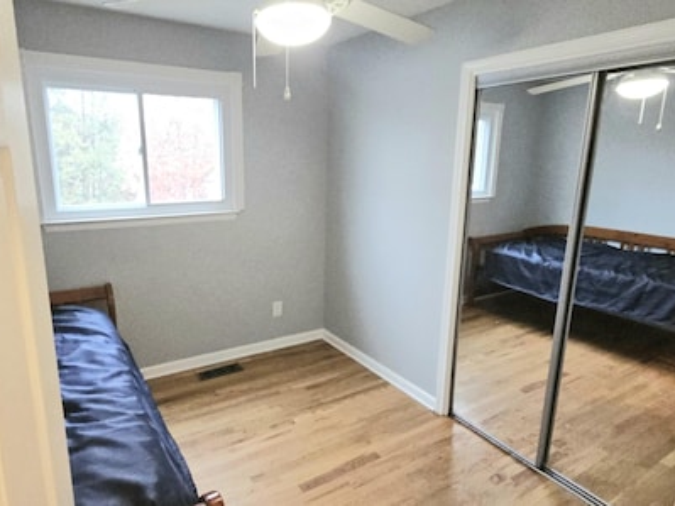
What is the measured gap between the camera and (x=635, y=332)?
2195mm

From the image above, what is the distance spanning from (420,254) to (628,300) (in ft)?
3.44

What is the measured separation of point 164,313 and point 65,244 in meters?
0.75

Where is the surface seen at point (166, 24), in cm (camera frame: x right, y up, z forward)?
(-101, 135, 266)

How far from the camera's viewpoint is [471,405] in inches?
106

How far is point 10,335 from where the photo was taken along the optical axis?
57cm

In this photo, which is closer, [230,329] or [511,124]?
[511,124]

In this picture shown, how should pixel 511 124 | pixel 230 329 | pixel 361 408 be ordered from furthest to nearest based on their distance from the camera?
pixel 230 329 > pixel 361 408 > pixel 511 124

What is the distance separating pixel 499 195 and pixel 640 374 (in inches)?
43.1

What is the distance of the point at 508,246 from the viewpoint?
97.0 inches

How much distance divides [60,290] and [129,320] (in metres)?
0.45

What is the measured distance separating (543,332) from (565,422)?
0.47m

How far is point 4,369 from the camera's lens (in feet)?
1.77

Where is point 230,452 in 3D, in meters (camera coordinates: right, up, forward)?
(-0.55, -1.03, 2.34)

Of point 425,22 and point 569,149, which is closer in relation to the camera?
point 569,149

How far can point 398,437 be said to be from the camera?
8.19ft

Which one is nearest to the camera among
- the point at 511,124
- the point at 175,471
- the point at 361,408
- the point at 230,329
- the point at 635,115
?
the point at 175,471

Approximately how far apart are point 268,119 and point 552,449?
2.57 meters

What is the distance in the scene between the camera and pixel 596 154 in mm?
1923

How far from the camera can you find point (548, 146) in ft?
7.00

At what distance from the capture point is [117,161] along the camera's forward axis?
9.06ft

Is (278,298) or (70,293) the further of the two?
(278,298)

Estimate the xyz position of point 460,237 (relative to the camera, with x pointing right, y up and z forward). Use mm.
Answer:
(655, 81, 2452)
